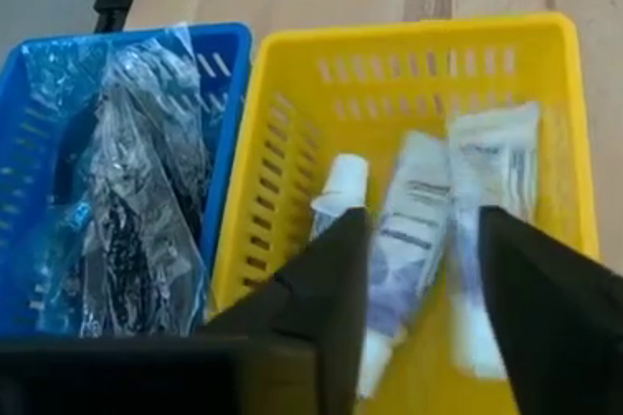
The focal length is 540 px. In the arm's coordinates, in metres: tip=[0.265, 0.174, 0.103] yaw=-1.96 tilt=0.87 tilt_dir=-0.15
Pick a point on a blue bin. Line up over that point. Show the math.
Blue bin: at (222, 45)
Spot straight below the gripper: (471, 311)
Gap right in the picture ≈ -0.082 m
Gap up in the picture ≈ 0.093 m
Picture right, in the arm's axes = (cos(yaw), sin(yaw)) = (cos(-1.96), sin(-1.96)) = (-0.379, -0.925)
Picture up, in the arm's axes = (-sin(yaw), cos(yaw)) = (0.925, -0.379)
Move = gap right · picture right + gap up · picture up = -0.082 · (-0.379, -0.925) + 0.093 · (0.925, -0.379) = (0.117, 0.041) m
New position = tip + move = (0.265, 0.174) + (0.117, 0.041) = (0.382, 0.215) m
Distance to move = √(0.117² + 0.041²) = 0.124 m
Lined up before moving (within 0.02 m)? 0.124 ≥ 0.02, so no
